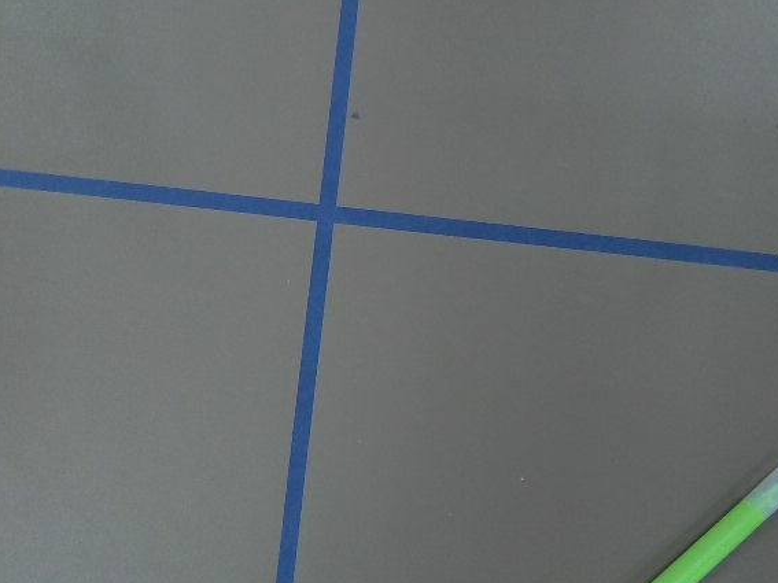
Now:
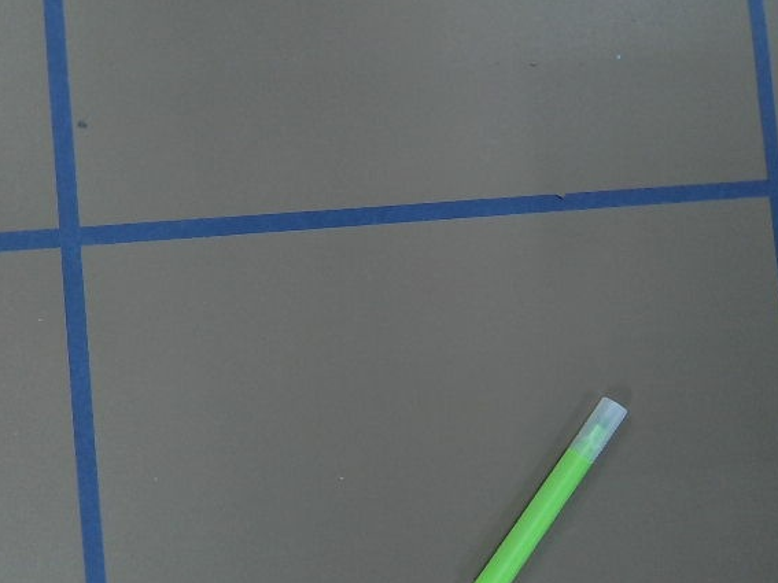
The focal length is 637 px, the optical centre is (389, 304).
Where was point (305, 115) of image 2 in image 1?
[553, 140]
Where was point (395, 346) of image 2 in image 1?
[595, 368]
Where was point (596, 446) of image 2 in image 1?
[773, 503]
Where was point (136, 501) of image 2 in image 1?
[338, 458]
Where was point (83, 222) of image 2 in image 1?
[339, 202]
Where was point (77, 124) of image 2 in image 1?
[351, 114]
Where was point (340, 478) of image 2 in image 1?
[521, 478]
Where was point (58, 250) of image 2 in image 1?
[314, 223]
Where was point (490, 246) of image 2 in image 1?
[704, 292]
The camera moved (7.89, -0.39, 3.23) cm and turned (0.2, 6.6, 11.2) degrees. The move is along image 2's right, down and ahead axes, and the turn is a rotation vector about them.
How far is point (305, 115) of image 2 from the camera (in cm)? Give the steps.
Match in image 1: (553, 140)
Lens distortion: small
Corrected for the turn = (553, 140) rotated by (-0.2, -6.6, -11.2) degrees = (443, 124)
Shift in x = 443 - 305 = 138 px
Pixels from centre = 443 - 389 = 54 px
Depth = (focal length · move right - pixels from centre · move ahead) / shift = (637 · 7.89 - 54 · 3.23) / 138 = (5025.93 - 174.42) / 138 = 4851.51 / 138 = 35.2 cm
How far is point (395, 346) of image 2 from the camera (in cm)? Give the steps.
Match in image 1: (595, 368)
Lens distortion: small
Corrected for the turn = (595, 368) rotated by (-0.2, -6.6, -11.2) degrees = (525, 335)
Shift in x = 525 - 395 = 130 px
Pixels from centre = 525 - 389 = 136 px
Depth = (focal length · move right - pixels from centre · move ahead) / shift = (637 · 7.89 - 136 · 3.23) / 130 = (5025.93 - 439.28) / 130 = 4586.65 / 130 = 35.3 cm
